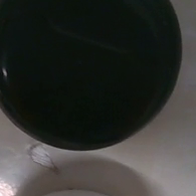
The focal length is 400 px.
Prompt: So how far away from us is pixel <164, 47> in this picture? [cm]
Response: Roughly 9.6 cm.

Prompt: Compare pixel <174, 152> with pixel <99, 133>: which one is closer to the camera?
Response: It's pixel <99, 133>.

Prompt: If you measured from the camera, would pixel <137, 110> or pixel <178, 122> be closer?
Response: Pixel <137, 110> is closest.

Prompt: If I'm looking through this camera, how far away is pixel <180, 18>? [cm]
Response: Roughly 11.3 cm from the viewpoint.

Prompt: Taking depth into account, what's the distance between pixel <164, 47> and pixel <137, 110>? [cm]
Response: Close to 1.6 cm.

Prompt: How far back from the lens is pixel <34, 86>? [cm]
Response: Pixel <34, 86> sits about 9.5 cm away.

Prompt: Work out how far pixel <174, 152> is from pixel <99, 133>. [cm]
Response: Roughly 3.4 cm.

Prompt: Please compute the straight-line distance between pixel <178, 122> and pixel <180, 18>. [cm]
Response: I'd say 3.0 cm.

